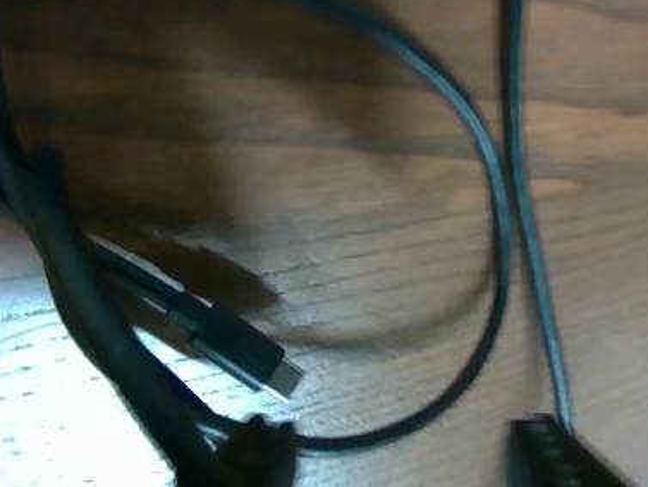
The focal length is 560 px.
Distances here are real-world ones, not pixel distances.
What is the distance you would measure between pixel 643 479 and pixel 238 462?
8.26 inches

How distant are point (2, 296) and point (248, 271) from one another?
0.047m

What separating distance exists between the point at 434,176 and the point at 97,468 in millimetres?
104

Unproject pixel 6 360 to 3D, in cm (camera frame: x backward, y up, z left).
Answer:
(-12.0, -2.3, 6.2)

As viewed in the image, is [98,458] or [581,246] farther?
[581,246]

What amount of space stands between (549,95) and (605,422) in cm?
12.6

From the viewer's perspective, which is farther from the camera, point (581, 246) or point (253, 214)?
point (581, 246)

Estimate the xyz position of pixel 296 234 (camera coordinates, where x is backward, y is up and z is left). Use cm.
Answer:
(-13.2, 0.2, 0.6)

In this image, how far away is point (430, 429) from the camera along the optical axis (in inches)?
6.47

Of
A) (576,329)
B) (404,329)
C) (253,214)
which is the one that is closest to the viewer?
(253,214)

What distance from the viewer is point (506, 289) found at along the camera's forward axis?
0.513ft

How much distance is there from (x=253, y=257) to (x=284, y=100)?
3.5 cm

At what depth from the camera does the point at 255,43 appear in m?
0.116

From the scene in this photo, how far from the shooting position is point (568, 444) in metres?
0.076

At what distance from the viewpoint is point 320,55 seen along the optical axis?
0.121 m

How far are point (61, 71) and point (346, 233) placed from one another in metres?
0.066

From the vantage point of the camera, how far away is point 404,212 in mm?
139

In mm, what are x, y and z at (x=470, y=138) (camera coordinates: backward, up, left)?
(-139, 27, -37)

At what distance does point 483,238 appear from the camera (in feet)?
0.491

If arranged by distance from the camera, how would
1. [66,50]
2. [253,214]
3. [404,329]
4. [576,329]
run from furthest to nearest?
[576,329] > [404,329] > [253,214] > [66,50]

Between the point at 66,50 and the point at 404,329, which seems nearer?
the point at 66,50

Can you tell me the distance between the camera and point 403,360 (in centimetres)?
15.3

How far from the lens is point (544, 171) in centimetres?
15.0
